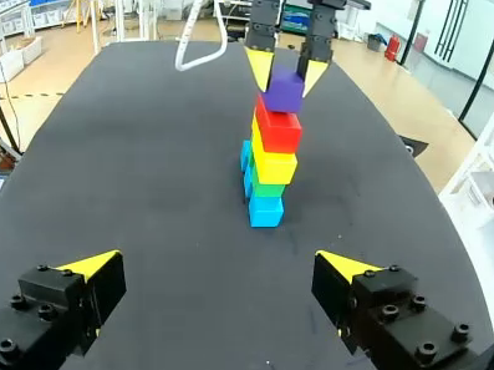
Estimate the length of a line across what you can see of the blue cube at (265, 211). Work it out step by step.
True size ≈ 3.5 cm
Opposite edges: (249, 211), (283, 211)
Size in pixels = 283 - 249 = 34 px
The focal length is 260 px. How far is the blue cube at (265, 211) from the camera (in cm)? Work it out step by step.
Distance = focal length × true size / size in pixels = 260 × 3.5 / 34 = 26.8 cm
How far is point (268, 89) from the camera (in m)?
0.219
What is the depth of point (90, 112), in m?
0.407
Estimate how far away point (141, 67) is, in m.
0.544
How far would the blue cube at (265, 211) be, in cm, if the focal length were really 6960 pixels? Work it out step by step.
Distance = focal length × true size / size in pixels = 6960 × 3.5 / 34 = 716.5 cm
